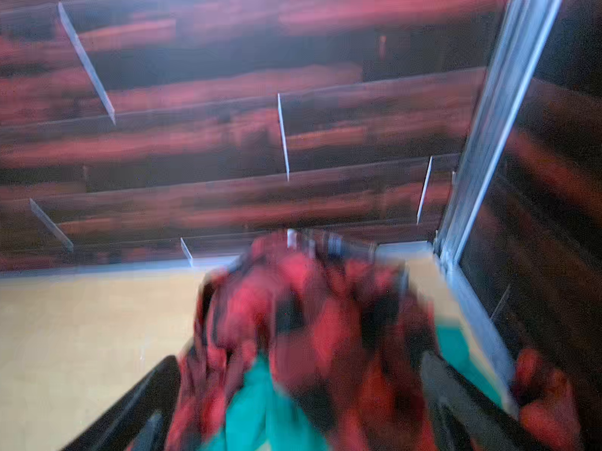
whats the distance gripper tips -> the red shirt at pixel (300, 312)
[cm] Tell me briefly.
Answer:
About 15.2 cm.
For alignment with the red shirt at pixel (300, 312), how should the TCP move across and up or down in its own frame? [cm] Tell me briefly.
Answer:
It's 0.9 cm to the right and 9.5 cm down.
